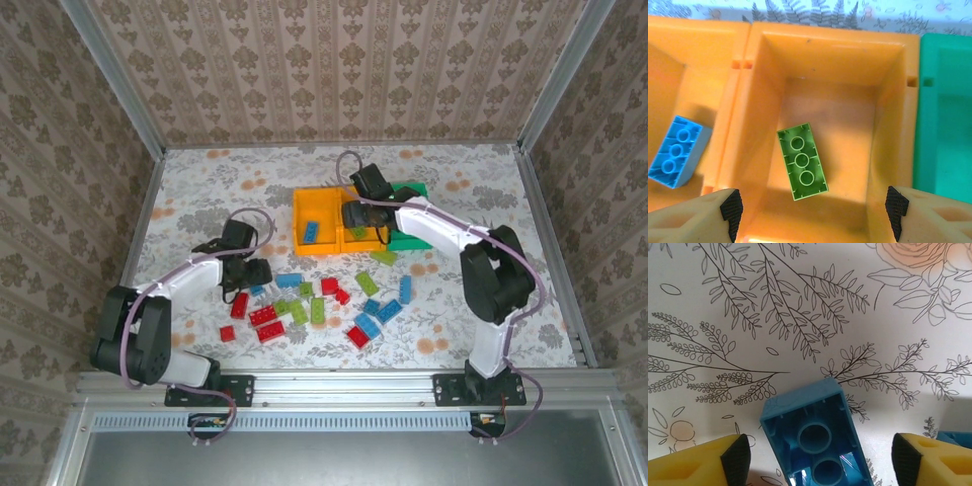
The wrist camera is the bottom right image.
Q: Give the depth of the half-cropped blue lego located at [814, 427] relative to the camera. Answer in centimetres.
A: 9.2 cm.
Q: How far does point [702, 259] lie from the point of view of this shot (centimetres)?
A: 9.1 cm.
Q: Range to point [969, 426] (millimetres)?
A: 116 mm.
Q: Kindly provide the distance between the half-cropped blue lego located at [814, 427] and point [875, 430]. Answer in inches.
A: 1.5 in.
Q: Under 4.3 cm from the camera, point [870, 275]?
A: No.
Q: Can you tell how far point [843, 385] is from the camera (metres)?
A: 0.106 m.
